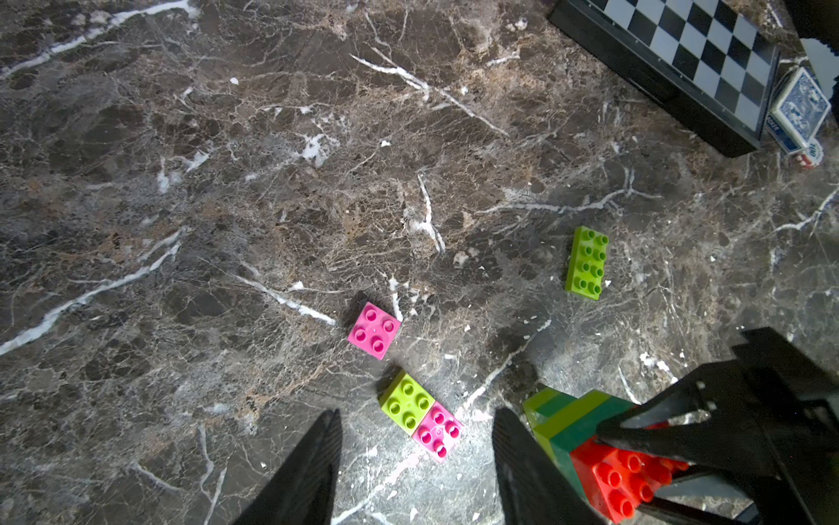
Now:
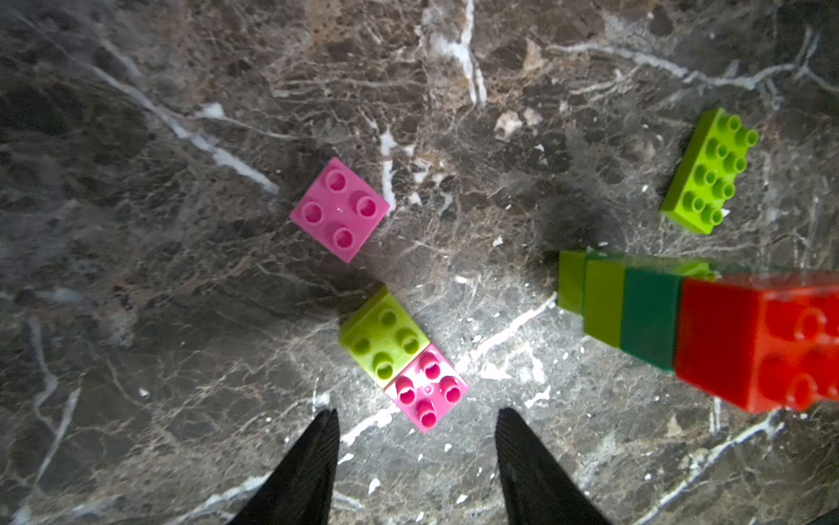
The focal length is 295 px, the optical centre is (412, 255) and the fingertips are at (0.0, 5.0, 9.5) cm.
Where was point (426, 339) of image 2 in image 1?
[433, 399]
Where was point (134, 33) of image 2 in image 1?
[257, 254]
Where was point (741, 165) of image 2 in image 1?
[603, 255]
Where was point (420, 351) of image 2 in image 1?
[430, 406]
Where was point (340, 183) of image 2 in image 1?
[373, 316]
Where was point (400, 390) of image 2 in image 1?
[421, 434]
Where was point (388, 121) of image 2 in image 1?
[392, 271]
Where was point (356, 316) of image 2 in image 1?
[388, 391]
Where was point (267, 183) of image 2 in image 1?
[329, 319]
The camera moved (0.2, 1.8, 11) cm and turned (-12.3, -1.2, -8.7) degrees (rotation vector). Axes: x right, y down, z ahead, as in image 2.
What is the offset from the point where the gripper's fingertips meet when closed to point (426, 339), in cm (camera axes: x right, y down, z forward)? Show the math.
Match in image 1: (433, 399)
Lens distortion: small, but non-square pixels can throw off triangulation
Estimated depth ≈ 14.2 cm
Right of the camera ≈ 0.7 cm
Down from the camera ≈ 3.8 cm
From the fingertips = (right, down, depth) - fingertips = (0.7, 3.8, 14.2) - (0.0, 5.0, 9.5) = (0.7, -1.2, 4.7) cm
If I closed now, would that point be between the fingertips? no
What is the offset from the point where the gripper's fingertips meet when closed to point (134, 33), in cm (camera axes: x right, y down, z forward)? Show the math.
Match in image 1: (257, 254)
Lens distortion: small, but non-square pixels can throw off triangulation
Estimated depth ≈ 12.4 cm
Right of the camera ≈ -11.7 cm
Down from the camera ≈ -8.8 cm
From the fingertips = (right, down, depth) - fingertips = (-11.7, -8.8, 12.4) - (0.0, 5.0, 9.5) = (-11.7, -13.8, 2.9) cm
If I closed now, would that point be between the fingertips? no
